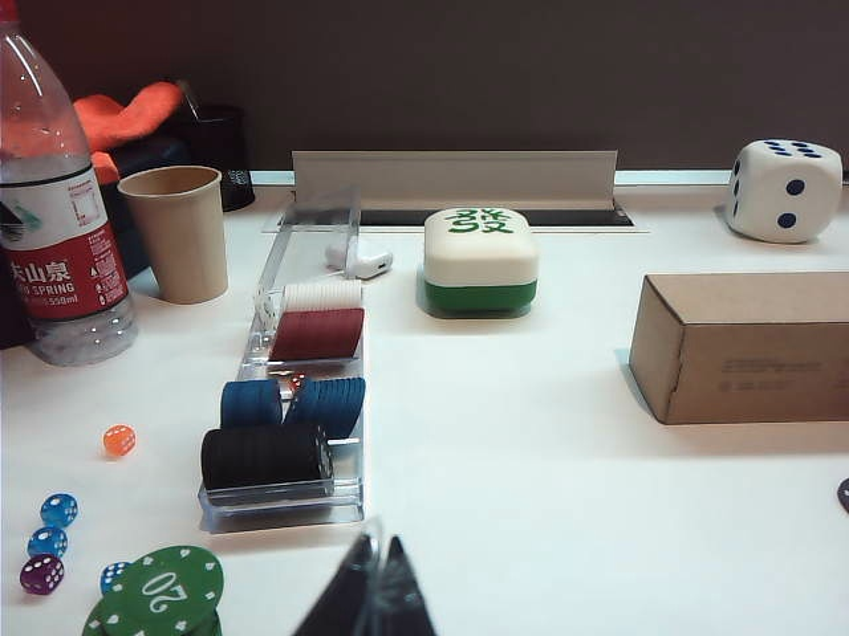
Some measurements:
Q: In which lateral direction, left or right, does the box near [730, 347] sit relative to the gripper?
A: right
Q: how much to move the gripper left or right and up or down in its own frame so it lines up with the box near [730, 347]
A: 0.17 metres right, 0.09 metres down
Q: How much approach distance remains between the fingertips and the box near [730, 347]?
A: 0.22 metres
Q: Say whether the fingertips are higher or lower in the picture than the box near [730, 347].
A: lower
